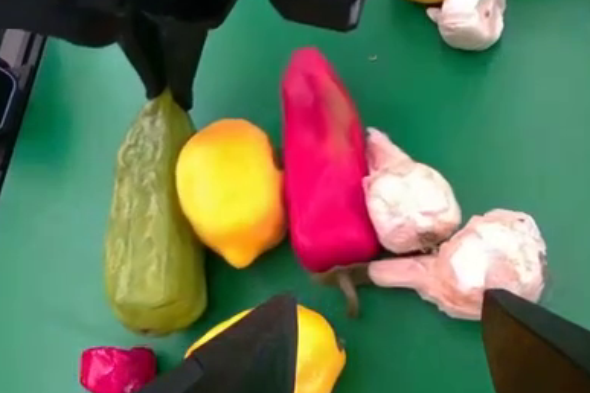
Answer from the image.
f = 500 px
To line up with the red pepper at pixel (325,154), the gripper must shift left.
Counting only the direction the gripper points, the red pepper at pixel (325,154) is ahead of the jaw tips by 10.9 centimeters.
In the wrist view, the vertical jog that puts the tool tip in line with the red pepper at pixel (325,154) is 1.3 centimeters up.
